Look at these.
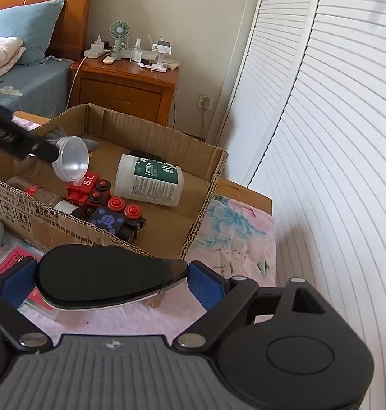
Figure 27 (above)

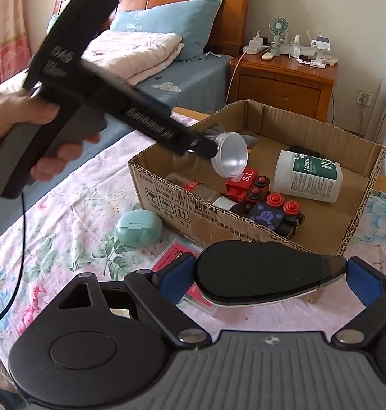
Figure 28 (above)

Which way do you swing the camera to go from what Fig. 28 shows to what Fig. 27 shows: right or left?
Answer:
Right
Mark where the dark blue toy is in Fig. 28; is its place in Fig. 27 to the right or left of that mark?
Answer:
Left
